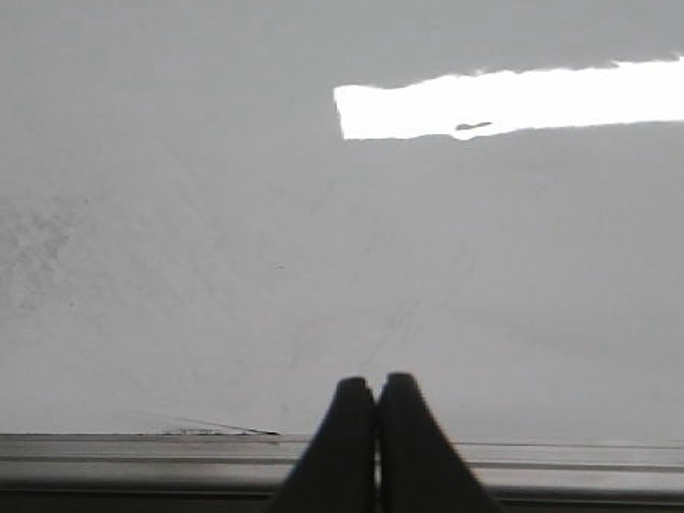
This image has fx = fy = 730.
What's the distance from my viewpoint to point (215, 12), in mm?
355
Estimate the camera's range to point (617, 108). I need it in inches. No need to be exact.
12
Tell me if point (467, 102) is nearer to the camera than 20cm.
nope
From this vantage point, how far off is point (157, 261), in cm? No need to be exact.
33
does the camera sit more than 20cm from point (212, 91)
yep
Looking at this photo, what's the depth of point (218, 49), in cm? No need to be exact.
35
